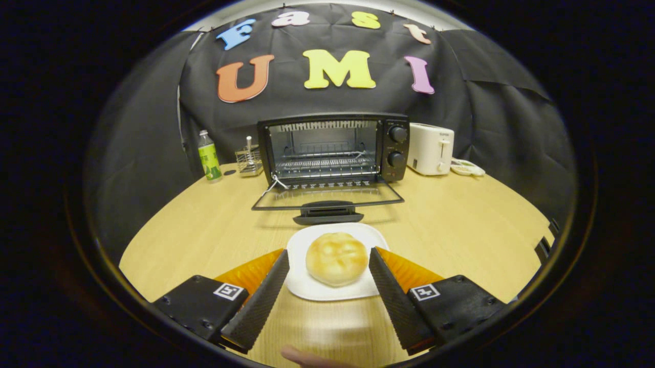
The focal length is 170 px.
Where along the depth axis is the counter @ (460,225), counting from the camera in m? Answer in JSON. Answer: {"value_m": 0.239}
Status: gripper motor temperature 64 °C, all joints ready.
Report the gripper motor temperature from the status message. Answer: The gripper motor temperature is 64 °C.
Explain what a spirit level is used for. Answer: A spirit level is used to check whether a surface is perfectly horizontal or vertical.
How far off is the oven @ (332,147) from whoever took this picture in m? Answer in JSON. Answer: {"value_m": 0.539}
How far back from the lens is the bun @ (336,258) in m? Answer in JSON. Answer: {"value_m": 0.154}
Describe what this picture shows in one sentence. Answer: A gripper with two orange and black fingers reaches toward a round bun on a white plate, with an open toaster oven behind it on a wooden table and colourful letters on a black curtain.
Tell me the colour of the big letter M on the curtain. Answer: The letter M is yellow.
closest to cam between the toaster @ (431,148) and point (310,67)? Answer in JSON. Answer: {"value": "toaster @ (431,148)"}
